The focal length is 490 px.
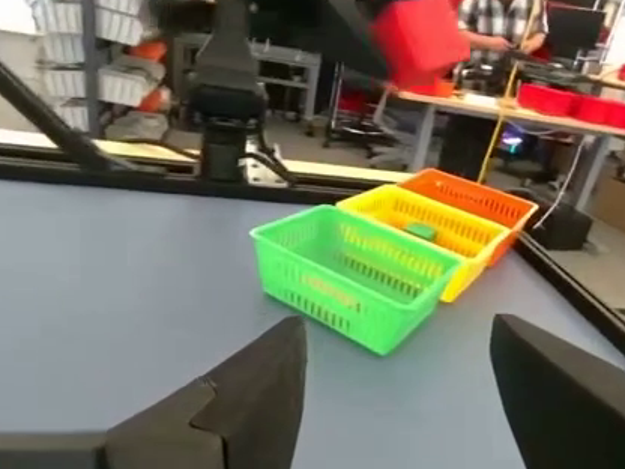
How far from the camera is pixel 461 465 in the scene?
10.53 inches

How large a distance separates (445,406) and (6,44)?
4333 mm

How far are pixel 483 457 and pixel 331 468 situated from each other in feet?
0.302

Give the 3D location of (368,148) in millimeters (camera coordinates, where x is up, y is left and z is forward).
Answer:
(631, -419, 3571)

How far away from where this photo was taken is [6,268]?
391 mm

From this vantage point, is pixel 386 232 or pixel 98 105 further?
pixel 98 105

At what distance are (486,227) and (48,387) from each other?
39.3cm

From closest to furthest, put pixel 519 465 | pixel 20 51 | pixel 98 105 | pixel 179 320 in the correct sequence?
pixel 519 465
pixel 179 320
pixel 98 105
pixel 20 51

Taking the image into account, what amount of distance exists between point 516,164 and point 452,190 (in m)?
3.305

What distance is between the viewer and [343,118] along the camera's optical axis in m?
3.560

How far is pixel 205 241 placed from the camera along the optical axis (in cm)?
47.8

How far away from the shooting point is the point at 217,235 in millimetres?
491

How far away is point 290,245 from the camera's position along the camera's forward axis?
0.425 m

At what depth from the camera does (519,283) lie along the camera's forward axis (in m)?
0.487

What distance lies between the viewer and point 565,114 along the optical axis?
2.394 metres

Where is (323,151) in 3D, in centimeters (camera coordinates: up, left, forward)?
(58.4, -8.7, 345.1)

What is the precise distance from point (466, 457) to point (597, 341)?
0.685 feet

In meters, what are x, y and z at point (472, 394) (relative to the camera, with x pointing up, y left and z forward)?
(-0.110, -0.110, 0.323)

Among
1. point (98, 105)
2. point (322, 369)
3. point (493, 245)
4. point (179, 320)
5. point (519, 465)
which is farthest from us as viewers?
point (98, 105)

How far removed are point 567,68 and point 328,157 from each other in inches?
71.43

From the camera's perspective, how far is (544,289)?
48.0 cm

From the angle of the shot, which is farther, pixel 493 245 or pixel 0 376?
pixel 493 245

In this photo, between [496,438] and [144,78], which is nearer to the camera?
[496,438]
